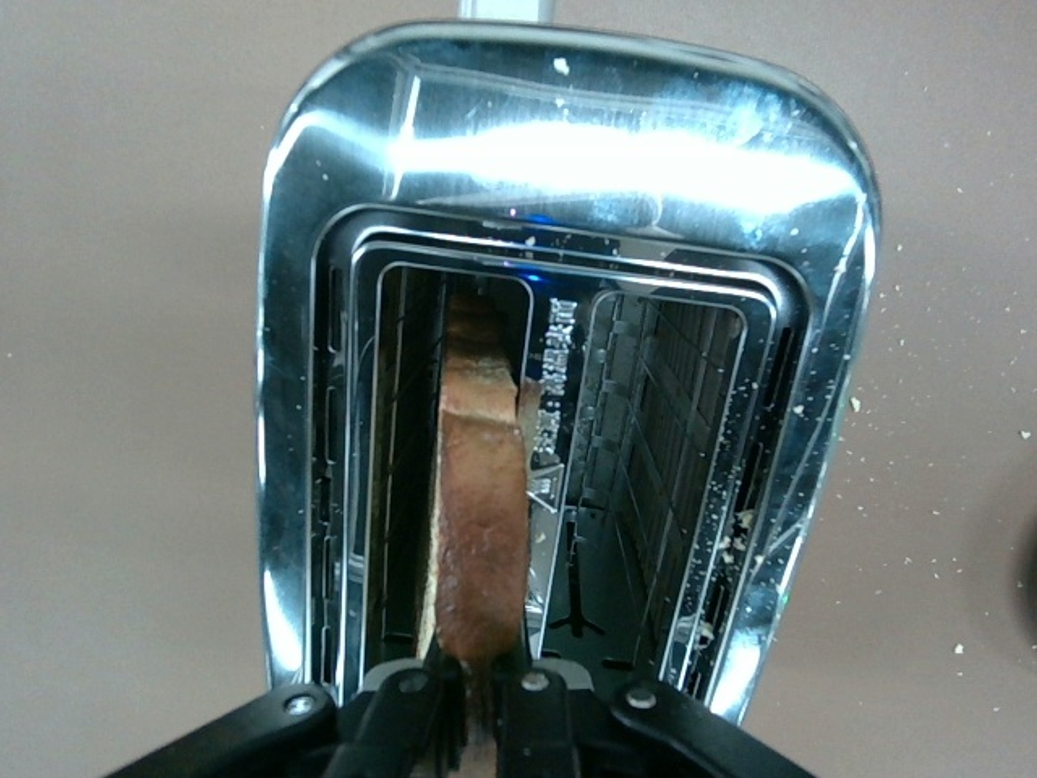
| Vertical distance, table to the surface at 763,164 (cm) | 18.4 |
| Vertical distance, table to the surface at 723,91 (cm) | 18.3 |
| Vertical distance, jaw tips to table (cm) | 19.6 |
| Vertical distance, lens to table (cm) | 33.1 |
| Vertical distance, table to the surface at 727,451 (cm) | 18.2 |
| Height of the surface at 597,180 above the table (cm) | 18.5 |
